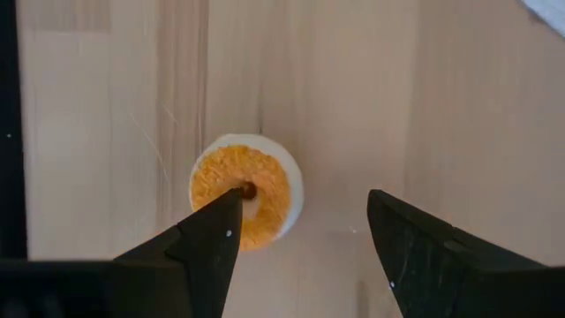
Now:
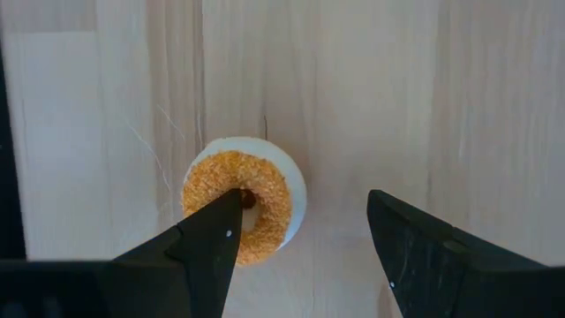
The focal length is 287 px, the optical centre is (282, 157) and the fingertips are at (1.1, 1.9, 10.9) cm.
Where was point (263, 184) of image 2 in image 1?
[267, 177]
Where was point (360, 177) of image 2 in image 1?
[348, 175]
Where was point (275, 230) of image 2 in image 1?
[274, 221]
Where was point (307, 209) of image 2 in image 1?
[304, 203]
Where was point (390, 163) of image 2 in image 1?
[375, 163]
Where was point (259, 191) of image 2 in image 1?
[263, 183]
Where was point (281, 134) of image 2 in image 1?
[277, 133]
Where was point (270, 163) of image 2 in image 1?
[274, 159]
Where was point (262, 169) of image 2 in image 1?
[267, 163]
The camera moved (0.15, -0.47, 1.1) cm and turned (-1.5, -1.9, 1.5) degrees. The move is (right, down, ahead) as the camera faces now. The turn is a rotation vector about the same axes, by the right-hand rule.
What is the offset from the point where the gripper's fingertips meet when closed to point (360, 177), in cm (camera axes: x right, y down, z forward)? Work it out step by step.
In image 1: (348, 175)
Lens distortion: small, but the point shifts too little to triangulate reliably
Depth ≈ 11.7 cm
Right of the camera = (x − centre x) × depth ÷ focal length = (360 − 282) × 11.7 ÷ 287 = 3.2 cm
Down from the camera = (y − centre y) × depth ÷ focal length = (177 − 157) × 11.7 ÷ 287 = 0.8 cm
Offset = (right, down, depth) − fingertips = (3.2, 0.8, 11.7) − (1.1, 1.9, 10.9) = (2.1, -1.1, 0.8) cm
Would closing now pinch that exact spot? maybe
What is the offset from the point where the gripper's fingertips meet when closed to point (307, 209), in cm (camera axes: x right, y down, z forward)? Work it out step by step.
In image 1: (304, 203)
Lens distortion: small
With the camera's turn undone = (304, 203) rotated by (1.5, 1.9, -1.5) degrees = (315, 195)
Parallax in y = 195 − 209 = -14 px
Pixels from centre = 195 − 157 = 38 px
Depth = (focal length × move down − pixels from centre × move ahead) ÷ parallax = (287 × (-0.47) − 38 × 1.1) ÷ (-14) = (-134.89 − 41.8) ÷ (-14) = -176.69 ÷ (-14) = 12.6 cm
Right of the camera = (x − centre x) × depth ÷ focal length = (307 − 282) × 12.6 ÷ 287 = 1.1 cm
Down from the camera = (y − centre y) × depth ÷ focal length = (209 − 157) × 12.6 ÷ 287 = 2.3 cm
Offset = (right, down, depth) − fingertips = (1.1, 2.3, 12.6) − (1.1, 1.9, 10.9) = (0.0, 0.4, 1.7) cm
Would closing now pinch that exact spot? maybe
